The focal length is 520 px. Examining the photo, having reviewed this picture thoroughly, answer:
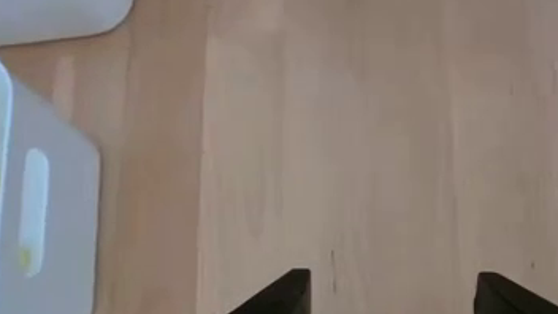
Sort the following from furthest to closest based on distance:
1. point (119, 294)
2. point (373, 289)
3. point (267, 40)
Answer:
point (267, 40)
point (119, 294)
point (373, 289)

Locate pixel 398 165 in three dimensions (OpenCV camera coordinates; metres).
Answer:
(0.065, 0.005, 0.275)

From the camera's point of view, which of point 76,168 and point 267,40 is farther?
point 267,40

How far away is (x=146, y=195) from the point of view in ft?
0.987

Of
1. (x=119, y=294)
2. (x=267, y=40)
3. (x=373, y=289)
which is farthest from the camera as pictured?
(x=267, y=40)

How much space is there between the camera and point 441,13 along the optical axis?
29.8cm

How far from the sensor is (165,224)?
11.55 inches

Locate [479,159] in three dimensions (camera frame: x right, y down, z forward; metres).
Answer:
(0.108, 0.001, 0.266)

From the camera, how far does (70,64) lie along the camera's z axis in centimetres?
33.9

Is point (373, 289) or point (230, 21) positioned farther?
point (230, 21)

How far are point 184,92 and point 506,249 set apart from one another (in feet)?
0.664

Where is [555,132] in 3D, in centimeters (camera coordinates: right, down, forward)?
(14.9, -1.4, 26.2)

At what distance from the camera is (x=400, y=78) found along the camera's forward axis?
0.291 metres

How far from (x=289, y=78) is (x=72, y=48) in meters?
0.139

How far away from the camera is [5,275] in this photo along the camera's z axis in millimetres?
221

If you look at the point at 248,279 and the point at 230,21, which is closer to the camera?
the point at 248,279

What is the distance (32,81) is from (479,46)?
0.269 metres

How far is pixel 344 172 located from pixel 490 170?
0.079 metres

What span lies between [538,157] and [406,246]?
0.086m

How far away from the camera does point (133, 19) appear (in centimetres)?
34.0

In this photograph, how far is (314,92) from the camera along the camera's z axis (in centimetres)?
29.9

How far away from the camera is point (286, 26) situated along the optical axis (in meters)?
0.316
